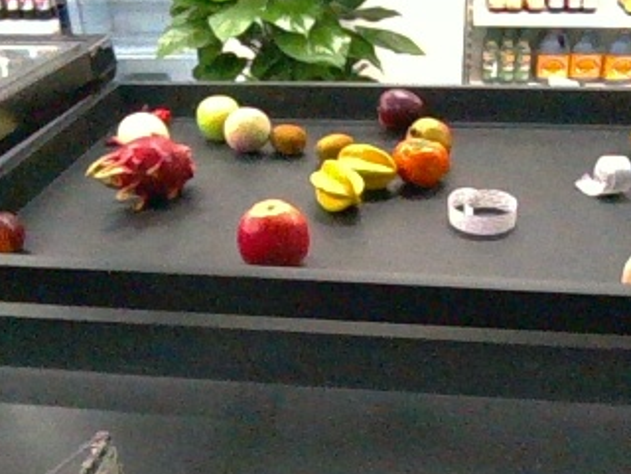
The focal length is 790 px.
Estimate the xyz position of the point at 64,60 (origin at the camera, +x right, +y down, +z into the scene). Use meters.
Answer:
(-0.439, -0.308, 1.418)

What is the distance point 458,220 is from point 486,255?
0.088 meters

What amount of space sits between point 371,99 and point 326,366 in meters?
0.805

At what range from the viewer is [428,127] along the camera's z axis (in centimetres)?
126.3

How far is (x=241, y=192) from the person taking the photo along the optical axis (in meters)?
1.214

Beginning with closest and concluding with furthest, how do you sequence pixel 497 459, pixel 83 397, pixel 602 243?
1. pixel 497 459
2. pixel 83 397
3. pixel 602 243

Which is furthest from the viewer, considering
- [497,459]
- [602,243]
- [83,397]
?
[602,243]

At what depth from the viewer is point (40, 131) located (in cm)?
130.4

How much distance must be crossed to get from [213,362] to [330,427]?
0.146 m

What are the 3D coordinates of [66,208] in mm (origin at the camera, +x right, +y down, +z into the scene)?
(-369, -41, 1193)

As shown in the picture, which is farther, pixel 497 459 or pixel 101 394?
pixel 101 394

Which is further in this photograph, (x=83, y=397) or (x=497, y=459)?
(x=83, y=397)

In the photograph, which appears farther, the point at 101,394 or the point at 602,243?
the point at 602,243

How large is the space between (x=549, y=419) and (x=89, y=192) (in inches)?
31.56

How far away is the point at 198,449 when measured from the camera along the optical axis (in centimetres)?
72.5

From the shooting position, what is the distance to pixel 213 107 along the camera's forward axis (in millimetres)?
1384

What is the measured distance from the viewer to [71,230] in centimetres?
113.4

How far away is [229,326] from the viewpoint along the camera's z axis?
792 mm

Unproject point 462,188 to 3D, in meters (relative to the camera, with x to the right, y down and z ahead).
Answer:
(0.226, -0.074, 1.201)

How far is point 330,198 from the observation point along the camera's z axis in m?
1.137

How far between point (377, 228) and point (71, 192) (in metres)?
0.488

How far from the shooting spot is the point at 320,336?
2.532ft

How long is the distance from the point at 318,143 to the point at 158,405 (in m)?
0.616
